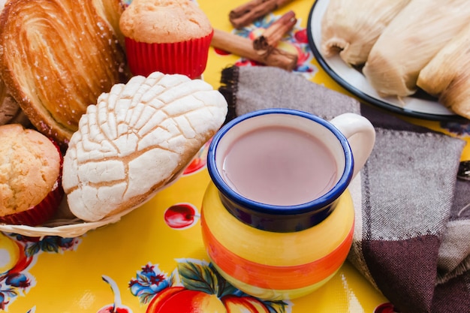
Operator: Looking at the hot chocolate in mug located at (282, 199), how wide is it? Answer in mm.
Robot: 91
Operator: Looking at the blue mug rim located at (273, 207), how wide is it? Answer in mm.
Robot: 80
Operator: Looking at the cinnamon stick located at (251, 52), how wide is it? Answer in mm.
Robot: 15
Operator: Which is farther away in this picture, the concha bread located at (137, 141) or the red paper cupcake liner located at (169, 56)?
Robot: red paper cupcake liner
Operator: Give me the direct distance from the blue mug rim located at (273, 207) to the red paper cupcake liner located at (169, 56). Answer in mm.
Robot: 189
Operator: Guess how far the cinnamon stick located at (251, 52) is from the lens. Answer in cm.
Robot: 63.9
